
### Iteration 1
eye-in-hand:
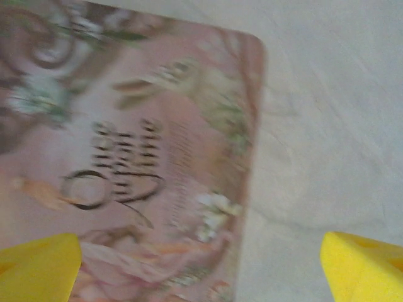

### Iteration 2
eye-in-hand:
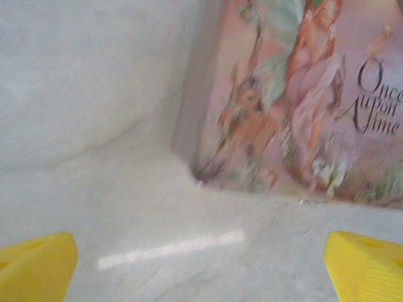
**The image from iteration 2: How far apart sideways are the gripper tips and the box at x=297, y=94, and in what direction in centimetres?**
right 7.2

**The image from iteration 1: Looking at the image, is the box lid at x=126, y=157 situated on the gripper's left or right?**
left

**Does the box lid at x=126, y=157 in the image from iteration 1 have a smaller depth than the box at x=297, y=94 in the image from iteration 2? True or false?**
True.

